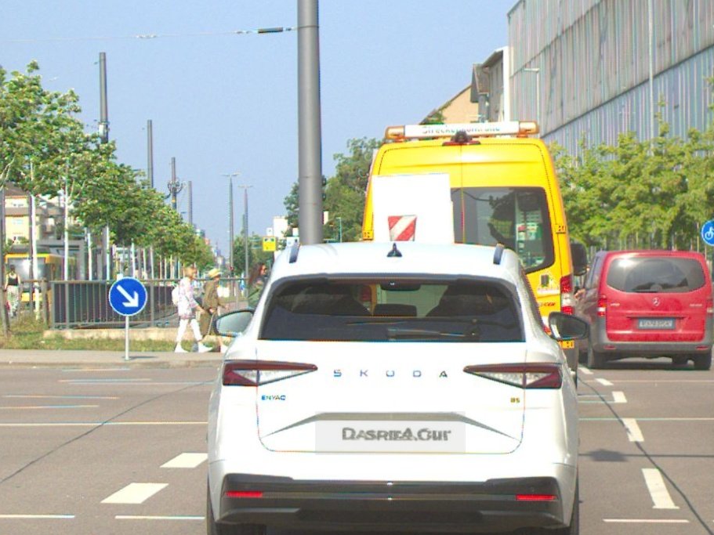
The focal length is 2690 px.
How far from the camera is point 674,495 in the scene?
17696mm

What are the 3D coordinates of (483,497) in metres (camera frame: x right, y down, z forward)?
(0.57, 1.02, 12.05)

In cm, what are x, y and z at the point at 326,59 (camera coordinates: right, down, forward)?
(-55, -374, 4850)

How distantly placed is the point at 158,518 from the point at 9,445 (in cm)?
649

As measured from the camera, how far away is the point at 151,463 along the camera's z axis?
19949mm

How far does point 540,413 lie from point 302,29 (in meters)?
36.7

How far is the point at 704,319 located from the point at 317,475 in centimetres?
2878

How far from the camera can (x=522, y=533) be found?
12134 millimetres

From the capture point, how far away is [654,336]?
40375mm

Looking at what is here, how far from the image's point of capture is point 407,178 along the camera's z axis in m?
23.3

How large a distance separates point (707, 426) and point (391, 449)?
1258cm

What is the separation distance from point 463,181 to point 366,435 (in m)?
11.2

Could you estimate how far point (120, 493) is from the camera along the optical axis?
1724 centimetres

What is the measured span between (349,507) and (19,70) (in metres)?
43.3

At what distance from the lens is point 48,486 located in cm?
1783

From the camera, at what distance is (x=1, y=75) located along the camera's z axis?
5443cm

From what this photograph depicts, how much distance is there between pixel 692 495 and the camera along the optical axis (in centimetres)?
1768

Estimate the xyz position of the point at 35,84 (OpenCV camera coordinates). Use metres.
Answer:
(-6.48, -3.67, 54.08)
